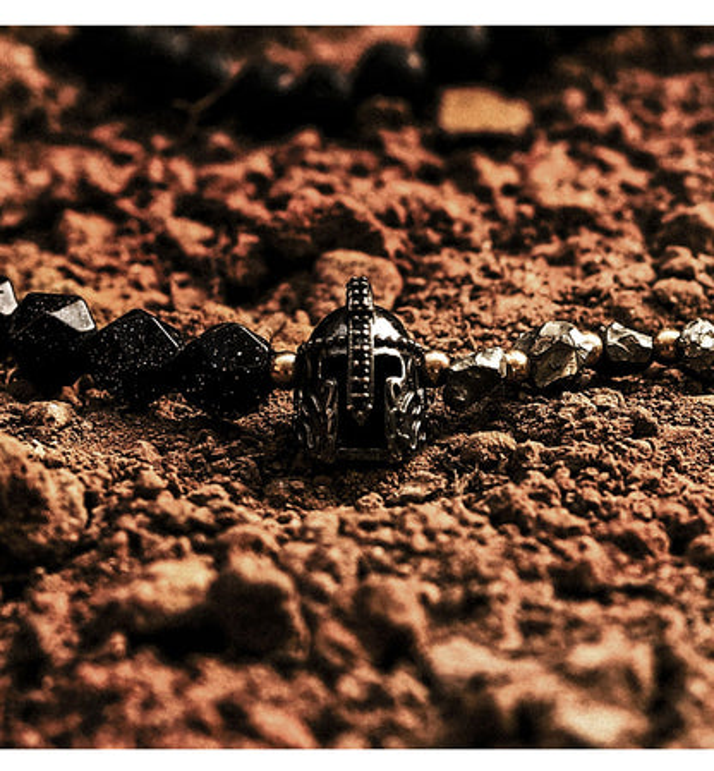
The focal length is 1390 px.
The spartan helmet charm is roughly 9 mm across.
